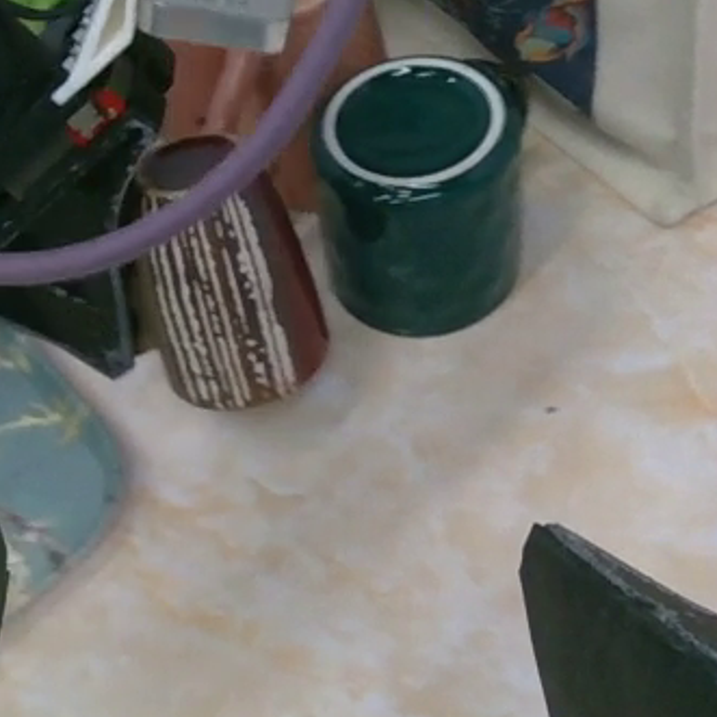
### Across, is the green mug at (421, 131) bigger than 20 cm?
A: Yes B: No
B: No

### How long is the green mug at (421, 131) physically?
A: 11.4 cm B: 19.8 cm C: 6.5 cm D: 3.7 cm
A: 11.4 cm

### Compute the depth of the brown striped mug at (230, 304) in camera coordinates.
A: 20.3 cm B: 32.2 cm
B: 32.2 cm

